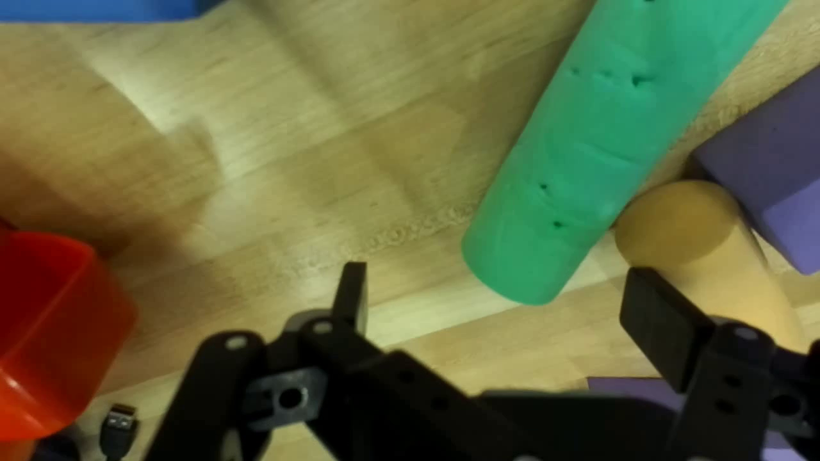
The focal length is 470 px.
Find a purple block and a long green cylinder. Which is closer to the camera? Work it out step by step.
Purple block: pixel (758, 157), depth ≈ 13.7 cm
Long green cylinder: pixel (658, 50), depth ≈ 10.6 cm
Depths: 10.6 < 13.7
Answer: long green cylinder
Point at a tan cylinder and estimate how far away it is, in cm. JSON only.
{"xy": [684, 235], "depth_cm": 14.7}
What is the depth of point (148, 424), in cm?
25.6
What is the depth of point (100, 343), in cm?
15.1
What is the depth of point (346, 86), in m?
0.147
